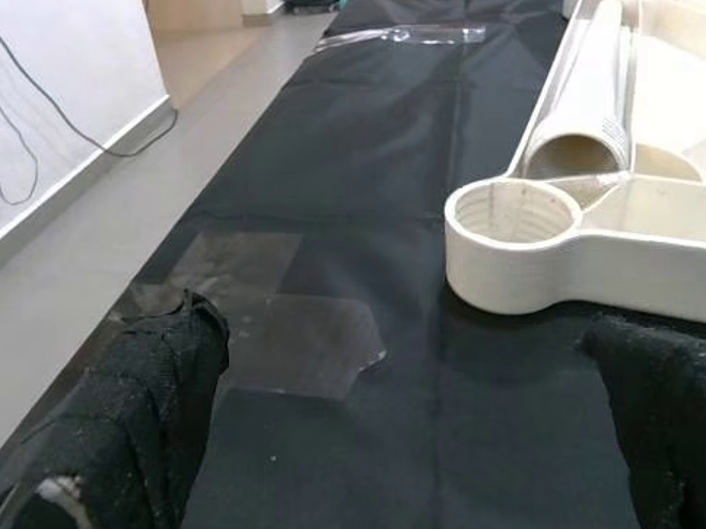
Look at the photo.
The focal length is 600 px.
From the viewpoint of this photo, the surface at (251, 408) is 22 centimeters away.
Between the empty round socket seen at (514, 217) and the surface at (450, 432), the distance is 11 centimeters.
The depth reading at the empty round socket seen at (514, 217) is 26 centimeters.
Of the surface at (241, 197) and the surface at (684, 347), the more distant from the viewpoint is the surface at (241, 197).
